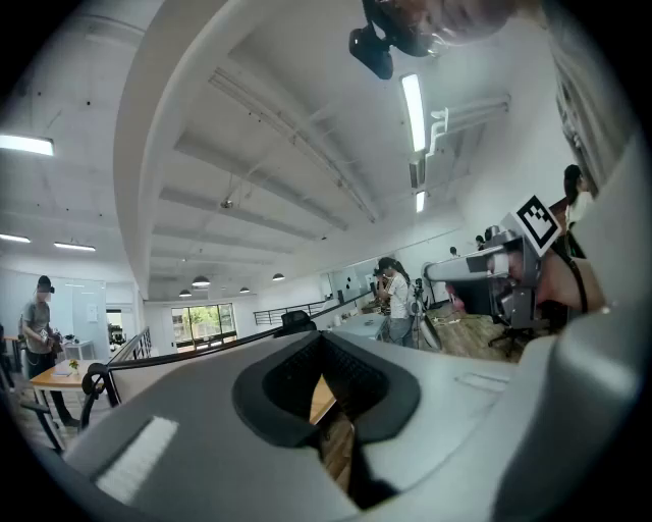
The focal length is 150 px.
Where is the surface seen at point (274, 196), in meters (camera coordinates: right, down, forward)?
(-1.185, -1.563, 3.526)

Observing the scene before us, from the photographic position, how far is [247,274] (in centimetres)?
662.0

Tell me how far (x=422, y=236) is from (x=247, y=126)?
583.2 centimetres

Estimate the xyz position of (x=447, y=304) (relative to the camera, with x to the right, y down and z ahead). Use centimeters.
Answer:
(399.0, 142.3, 403.8)

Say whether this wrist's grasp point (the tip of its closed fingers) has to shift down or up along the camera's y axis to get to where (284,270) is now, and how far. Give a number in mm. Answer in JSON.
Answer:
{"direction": "down", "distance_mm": 436}

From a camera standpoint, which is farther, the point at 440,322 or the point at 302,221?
the point at 302,221

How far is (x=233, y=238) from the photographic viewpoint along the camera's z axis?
4.896 meters

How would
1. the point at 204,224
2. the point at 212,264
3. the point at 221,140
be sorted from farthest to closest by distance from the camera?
the point at 212,264
the point at 204,224
the point at 221,140

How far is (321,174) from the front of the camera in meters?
3.133

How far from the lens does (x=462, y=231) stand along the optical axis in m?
4.304

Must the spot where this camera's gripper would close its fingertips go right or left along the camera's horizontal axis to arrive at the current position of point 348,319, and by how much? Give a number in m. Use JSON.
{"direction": "right", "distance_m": 0.431}

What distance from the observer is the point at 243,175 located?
2.415 m

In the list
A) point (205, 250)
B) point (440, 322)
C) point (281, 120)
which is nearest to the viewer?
point (281, 120)

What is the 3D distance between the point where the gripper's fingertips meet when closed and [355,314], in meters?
3.244

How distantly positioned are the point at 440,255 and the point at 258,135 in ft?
20.171

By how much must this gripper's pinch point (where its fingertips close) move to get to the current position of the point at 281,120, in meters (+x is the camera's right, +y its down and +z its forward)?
(-0.522, -1.791, 1.388)

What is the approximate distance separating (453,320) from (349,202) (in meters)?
4.188

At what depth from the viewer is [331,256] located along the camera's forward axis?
21.021ft

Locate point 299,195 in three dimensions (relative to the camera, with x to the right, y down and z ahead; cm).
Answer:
(-59.8, -161.9, 365.5)

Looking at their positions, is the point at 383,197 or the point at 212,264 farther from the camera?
the point at 212,264

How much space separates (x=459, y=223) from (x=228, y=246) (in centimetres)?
823.6

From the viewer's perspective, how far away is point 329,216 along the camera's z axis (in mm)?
5017

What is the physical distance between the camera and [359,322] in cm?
214.6

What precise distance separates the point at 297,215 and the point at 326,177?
174.9cm

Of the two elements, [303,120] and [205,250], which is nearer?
[303,120]

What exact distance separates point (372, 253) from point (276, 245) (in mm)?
3967

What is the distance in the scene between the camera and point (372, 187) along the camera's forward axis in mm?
3721
